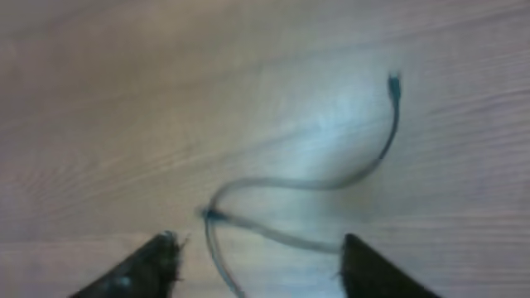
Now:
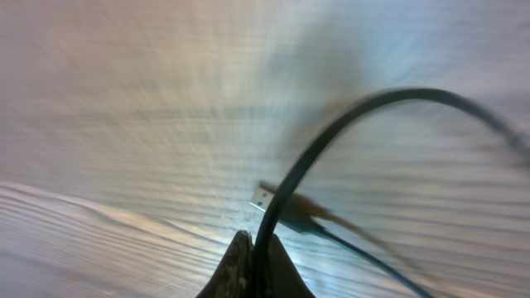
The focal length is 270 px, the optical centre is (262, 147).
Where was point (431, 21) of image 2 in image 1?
[237, 113]
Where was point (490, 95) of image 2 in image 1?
[266, 134]
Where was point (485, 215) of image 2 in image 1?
[285, 182]
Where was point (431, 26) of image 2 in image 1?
[238, 115]
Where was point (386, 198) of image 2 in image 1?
[246, 186]
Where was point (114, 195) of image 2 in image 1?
[133, 222]
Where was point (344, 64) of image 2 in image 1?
[214, 136]
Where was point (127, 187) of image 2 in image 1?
[138, 216]
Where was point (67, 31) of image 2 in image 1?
[107, 149]
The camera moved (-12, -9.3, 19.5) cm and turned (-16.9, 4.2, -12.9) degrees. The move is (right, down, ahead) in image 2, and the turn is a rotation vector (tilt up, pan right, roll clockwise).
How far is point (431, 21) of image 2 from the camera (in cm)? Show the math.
Same point in image 1: (237, 113)
Lens distortion: small
Without the rotation = (237, 113) rotated by (16.9, -4.2, 12.9) degrees = (232, 18)
Disparity in x = 232 - 431 = -199 px
Pixels from centre = 232 - 262 = -30 px
Depth = (focal length * move right - pixels from centre * move ahead) / disparity = (270 * (-12) - (-30) * 19.5) / (-199) = (-3240 - (-585)) / (-199) = -2655 / (-199) = 13.3 cm
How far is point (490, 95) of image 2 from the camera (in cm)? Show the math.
Same point in image 1: (266, 134)
Lens distortion: small
Without the rotation = (266, 134) rotated by (16.9, -4.2, 12.9) degrees = (258, 50)
Disparity in x = 258 - 490 = -232 px
Pixels from centre = 258 - 262 = -4 px
Depth = (focal length * move right - pixels from centre * move ahead) / disparity = (270 * (-12) - (-4) * 19.5) / (-232) = (-3240 - (-78)) / (-232) = -3162 / (-232) = 13.6 cm
